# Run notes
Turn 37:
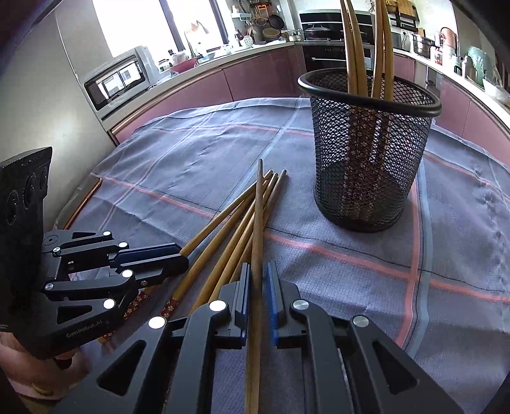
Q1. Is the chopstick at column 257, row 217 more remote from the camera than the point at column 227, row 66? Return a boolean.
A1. false

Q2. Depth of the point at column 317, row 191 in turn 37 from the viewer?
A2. The depth is 14.8 cm.

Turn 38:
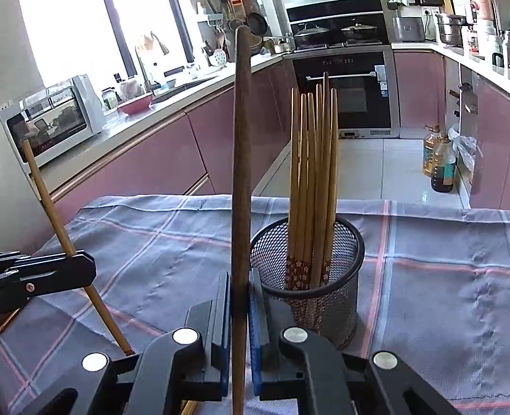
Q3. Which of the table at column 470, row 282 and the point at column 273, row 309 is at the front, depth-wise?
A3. The point at column 273, row 309 is closer.

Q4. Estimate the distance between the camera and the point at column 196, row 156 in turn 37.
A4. Depth: 24.6 cm.

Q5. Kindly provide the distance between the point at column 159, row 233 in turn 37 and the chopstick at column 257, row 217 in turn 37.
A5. They're about 10.3 cm apart.

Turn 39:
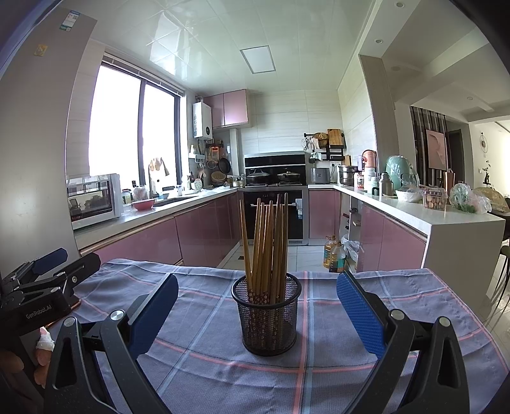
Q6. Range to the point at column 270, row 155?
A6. About 276.3 cm.

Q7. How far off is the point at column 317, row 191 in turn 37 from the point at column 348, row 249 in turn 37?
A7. About 5.1 cm, straight-line.

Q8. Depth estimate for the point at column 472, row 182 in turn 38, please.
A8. I'd say 112.8 cm.

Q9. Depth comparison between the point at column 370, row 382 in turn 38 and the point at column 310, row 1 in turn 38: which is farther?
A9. The point at column 310, row 1 in turn 38.

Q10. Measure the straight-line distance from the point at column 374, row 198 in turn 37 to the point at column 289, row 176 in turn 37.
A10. Just about 9.1 cm.

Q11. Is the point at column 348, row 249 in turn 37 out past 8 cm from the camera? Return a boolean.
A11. true

